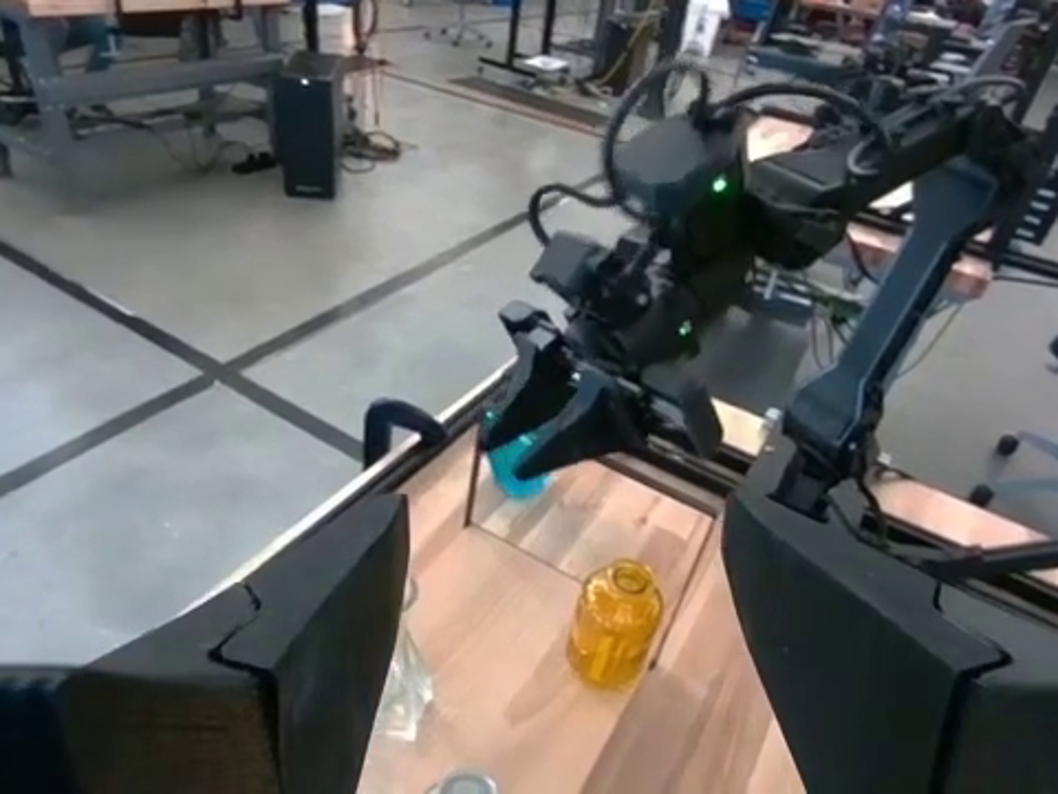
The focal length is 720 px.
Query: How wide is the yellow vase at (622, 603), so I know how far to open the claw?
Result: about 5.8 centimeters
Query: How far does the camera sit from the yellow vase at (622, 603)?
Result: about 50.6 centimeters
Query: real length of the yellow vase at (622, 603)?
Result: about 9.9 centimeters
